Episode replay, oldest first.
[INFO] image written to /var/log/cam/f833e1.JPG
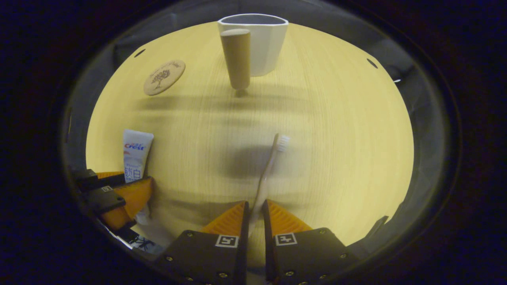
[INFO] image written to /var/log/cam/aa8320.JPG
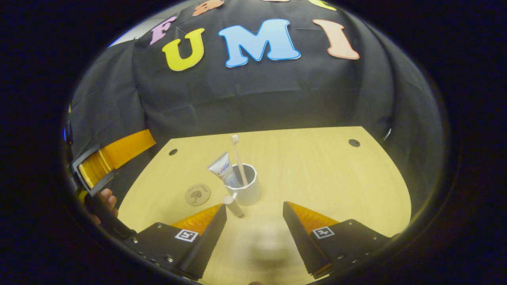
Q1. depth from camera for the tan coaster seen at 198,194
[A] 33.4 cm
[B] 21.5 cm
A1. A

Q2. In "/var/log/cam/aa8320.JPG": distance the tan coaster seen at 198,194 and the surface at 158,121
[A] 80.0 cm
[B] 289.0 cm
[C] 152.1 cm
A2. A

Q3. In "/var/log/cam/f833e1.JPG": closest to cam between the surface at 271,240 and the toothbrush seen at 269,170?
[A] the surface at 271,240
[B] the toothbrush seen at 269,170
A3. A

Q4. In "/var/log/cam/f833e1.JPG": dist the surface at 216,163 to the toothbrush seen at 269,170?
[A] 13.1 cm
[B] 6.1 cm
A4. B

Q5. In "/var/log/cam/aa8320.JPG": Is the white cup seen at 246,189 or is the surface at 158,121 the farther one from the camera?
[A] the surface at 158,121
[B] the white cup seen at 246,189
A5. A

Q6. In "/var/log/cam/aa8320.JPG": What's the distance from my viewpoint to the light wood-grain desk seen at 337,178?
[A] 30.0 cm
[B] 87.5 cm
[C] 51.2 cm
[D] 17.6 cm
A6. A

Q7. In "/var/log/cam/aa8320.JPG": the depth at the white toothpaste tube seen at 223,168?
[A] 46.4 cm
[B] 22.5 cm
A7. B

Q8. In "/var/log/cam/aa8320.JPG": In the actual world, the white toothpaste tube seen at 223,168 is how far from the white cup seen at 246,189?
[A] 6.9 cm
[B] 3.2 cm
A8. A

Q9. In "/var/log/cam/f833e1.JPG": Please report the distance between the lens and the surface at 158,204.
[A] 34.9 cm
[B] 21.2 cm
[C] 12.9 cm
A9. C

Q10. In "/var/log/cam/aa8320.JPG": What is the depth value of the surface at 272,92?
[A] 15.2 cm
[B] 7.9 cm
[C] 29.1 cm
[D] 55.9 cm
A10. D

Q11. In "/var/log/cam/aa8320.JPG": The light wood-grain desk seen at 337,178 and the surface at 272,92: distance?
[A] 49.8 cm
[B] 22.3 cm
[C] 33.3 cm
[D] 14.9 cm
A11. A

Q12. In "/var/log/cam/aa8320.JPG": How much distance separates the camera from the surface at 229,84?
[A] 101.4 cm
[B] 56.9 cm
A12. B

